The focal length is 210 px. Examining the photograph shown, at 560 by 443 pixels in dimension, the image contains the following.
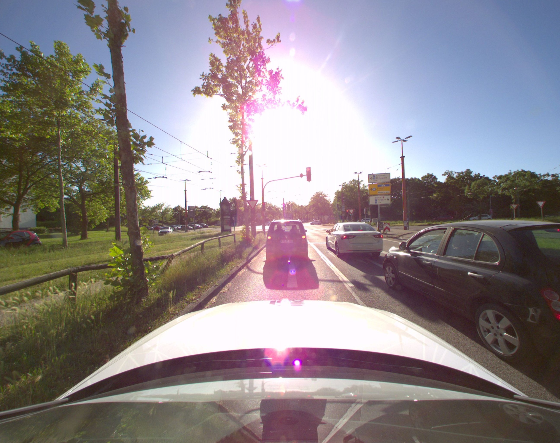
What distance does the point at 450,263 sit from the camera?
302 cm

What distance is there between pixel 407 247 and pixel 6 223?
2326 inches

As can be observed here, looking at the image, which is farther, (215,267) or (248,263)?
(248,263)

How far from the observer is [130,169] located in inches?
142

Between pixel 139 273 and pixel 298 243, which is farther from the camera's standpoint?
pixel 298 243

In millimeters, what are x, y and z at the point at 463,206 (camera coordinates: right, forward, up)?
(50360, 58591, 3710)

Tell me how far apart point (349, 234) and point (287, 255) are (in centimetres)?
261

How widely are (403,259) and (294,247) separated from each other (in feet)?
14.3

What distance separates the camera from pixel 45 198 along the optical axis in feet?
95.5

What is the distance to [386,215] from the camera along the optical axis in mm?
69502

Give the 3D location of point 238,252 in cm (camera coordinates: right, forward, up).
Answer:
(-194, 899, -136)

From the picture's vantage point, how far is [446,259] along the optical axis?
3.09 meters

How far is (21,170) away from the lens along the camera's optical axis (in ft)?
72.1

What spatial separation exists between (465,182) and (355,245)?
74.4m

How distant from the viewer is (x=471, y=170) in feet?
198

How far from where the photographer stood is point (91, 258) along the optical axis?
8.76m

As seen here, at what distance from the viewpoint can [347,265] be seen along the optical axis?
720 cm

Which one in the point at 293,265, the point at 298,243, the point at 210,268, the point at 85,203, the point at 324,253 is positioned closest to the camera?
the point at 210,268

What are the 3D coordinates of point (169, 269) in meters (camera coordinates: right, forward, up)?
(-2.75, 5.05, -1.18)

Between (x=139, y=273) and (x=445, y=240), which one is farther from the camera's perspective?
(x=139, y=273)

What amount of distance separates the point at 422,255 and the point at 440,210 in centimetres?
7155

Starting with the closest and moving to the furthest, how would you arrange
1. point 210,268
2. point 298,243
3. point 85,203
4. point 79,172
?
point 210,268 → point 298,243 → point 79,172 → point 85,203

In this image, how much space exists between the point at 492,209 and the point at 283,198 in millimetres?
59311
